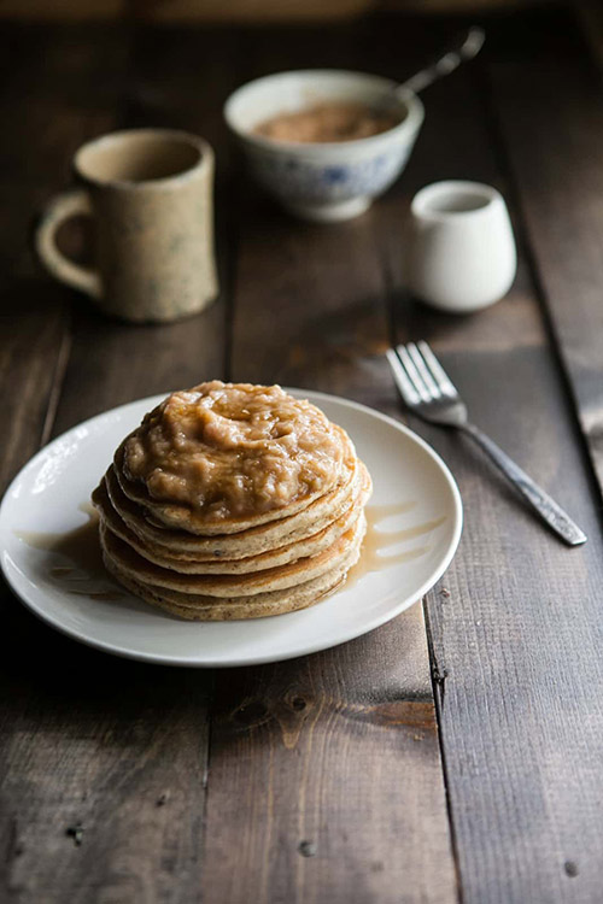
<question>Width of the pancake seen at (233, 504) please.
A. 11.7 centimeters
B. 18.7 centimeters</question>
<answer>A.</answer>
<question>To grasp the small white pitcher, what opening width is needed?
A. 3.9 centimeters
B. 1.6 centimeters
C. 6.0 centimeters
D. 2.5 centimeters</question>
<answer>C.</answer>
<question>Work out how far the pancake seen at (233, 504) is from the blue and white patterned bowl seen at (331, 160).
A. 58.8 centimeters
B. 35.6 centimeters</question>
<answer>B.</answer>
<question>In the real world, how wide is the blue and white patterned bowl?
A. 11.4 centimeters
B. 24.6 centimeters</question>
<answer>A.</answer>
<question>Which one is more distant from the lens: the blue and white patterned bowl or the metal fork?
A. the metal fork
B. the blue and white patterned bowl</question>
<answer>B.</answer>
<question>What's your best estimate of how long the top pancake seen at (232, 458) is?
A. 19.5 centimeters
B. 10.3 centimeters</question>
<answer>B.</answer>
